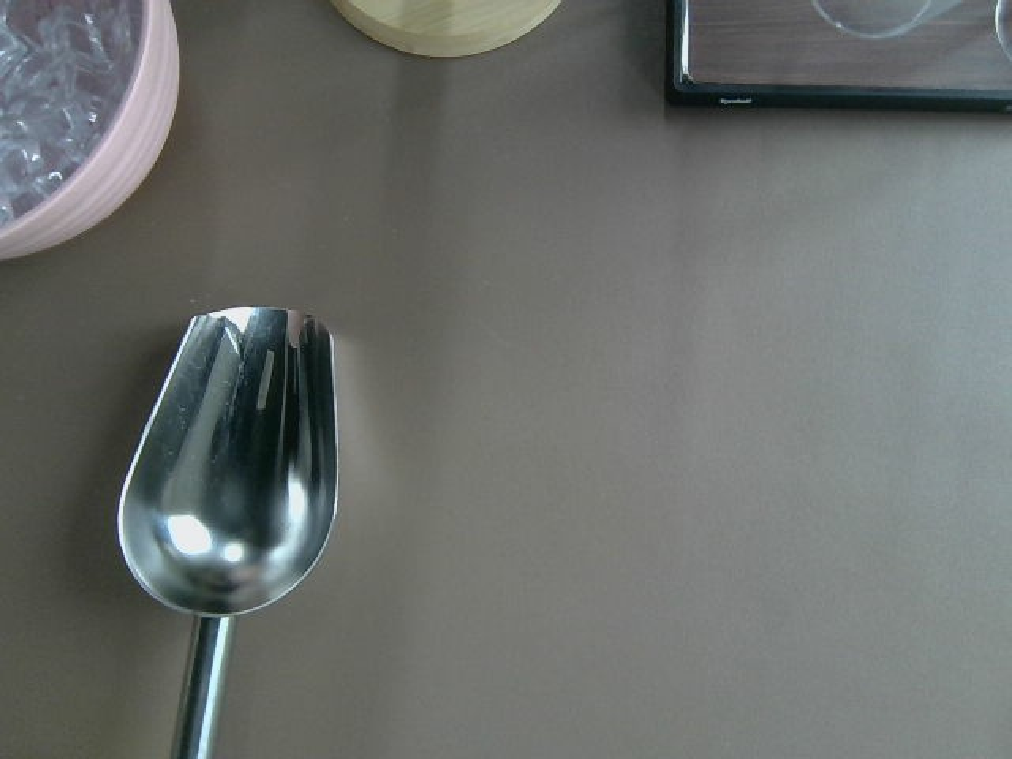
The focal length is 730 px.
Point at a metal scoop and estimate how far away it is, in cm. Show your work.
Location: (239, 476)
Edges: (121, 497), (316, 562)
Apparent size = sqrt((316 - 121)^2 + (562 - 497)^2) = 206 px
True size ≈ 9.6 cm
Distance = focal length * true size / apparent size = 730 * 9.6 / 206 = 34.0 cm
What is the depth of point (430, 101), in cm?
38.7
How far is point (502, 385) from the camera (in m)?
0.378
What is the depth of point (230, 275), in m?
0.381
